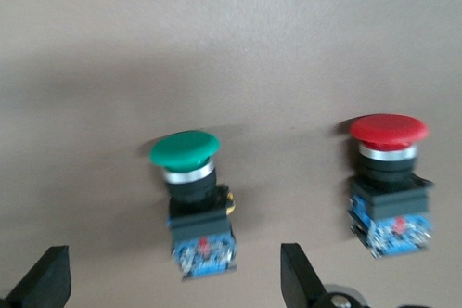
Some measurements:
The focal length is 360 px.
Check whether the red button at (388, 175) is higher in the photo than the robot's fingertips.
yes
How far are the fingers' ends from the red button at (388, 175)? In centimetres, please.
~12.0 cm
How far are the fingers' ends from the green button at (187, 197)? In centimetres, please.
~3.2 cm
